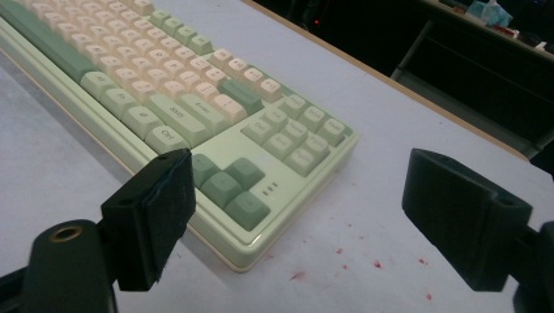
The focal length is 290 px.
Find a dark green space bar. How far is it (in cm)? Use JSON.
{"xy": [73, 63], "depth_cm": 19.9}
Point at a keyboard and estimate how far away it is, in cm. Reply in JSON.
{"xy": [160, 91], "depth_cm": 20.9}
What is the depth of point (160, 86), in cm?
21.1
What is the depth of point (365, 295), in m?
0.170
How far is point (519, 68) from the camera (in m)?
1.309
